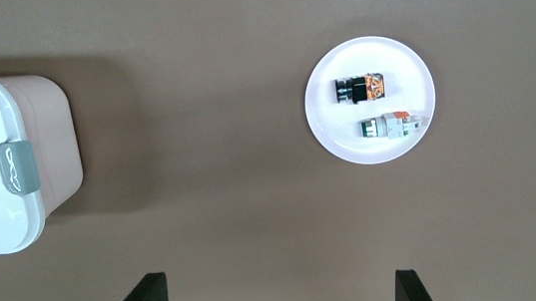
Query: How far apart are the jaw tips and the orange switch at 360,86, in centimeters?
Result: 40cm
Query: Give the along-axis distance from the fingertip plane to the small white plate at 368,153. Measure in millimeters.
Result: 415mm
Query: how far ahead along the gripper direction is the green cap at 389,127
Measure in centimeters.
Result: 38cm
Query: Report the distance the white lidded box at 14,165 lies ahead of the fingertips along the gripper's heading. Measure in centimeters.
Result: 29cm
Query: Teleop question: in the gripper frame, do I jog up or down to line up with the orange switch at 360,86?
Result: up
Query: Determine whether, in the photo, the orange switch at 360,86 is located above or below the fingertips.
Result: above
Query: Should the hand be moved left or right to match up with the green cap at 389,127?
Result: right
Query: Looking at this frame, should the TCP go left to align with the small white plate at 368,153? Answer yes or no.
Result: no
